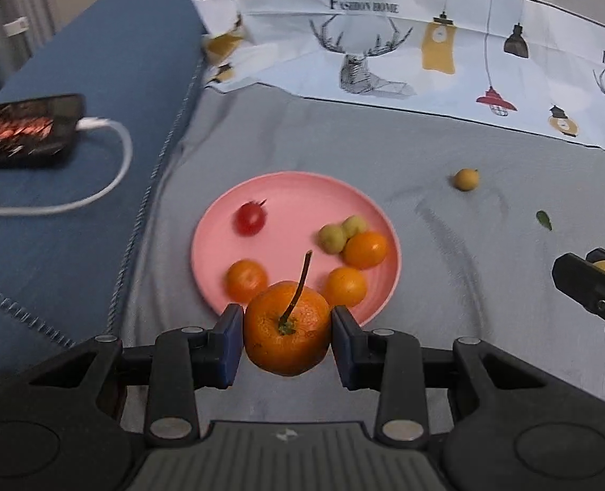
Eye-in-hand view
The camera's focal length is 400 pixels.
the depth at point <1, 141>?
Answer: About 23.8cm from the camera.
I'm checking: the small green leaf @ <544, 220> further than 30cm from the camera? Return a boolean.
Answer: true
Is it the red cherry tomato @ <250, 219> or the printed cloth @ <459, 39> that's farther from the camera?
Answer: The printed cloth is further.
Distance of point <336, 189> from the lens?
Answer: Point <336, 189> sits about 43.5cm away.
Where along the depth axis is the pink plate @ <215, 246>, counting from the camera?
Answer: It's about 38.9cm away.
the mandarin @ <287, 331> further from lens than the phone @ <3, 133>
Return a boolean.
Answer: false
